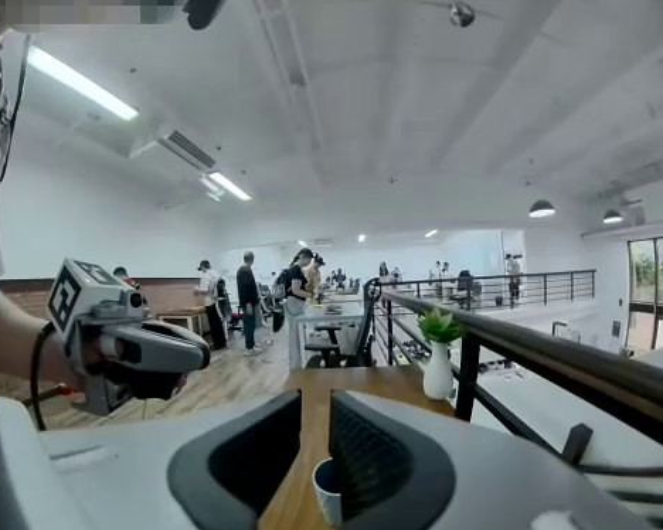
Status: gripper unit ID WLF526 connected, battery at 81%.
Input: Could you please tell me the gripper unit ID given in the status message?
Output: It is WLF526.
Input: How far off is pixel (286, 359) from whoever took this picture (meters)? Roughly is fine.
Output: 3.1 m.
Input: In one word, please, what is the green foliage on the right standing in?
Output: Vase
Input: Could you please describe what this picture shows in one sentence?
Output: A gripper's dark jaws reach over a wooden surface in a bright, open upper-floor workspace, with a second hand-held device on the left and several people standing in the background.
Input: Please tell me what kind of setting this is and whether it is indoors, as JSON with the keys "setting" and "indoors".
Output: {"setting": "open workspace", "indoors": true}
